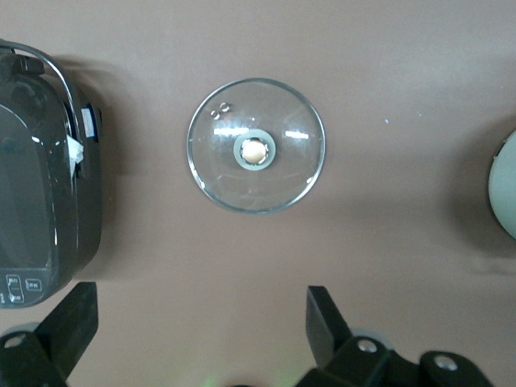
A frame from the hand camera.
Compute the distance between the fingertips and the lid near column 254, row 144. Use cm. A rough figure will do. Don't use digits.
forty-two centimetres
